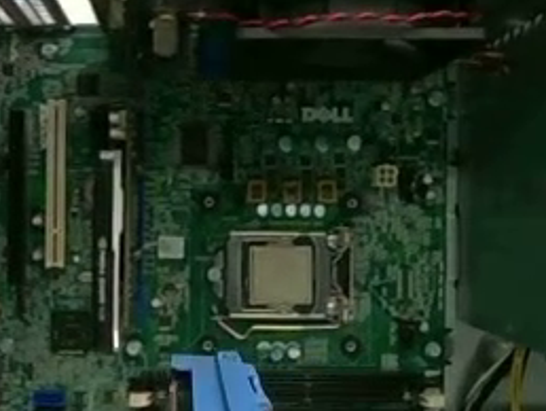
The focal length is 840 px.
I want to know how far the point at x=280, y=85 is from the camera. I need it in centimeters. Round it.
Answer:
roughly 44 cm
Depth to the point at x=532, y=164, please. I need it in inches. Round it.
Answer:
roughly 14 in
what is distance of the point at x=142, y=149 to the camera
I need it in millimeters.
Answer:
roughly 432 mm
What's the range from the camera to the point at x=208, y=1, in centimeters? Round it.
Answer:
roughly 32 cm
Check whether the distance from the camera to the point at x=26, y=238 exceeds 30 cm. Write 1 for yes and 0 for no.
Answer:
1
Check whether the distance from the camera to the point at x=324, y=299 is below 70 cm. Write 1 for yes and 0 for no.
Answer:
1
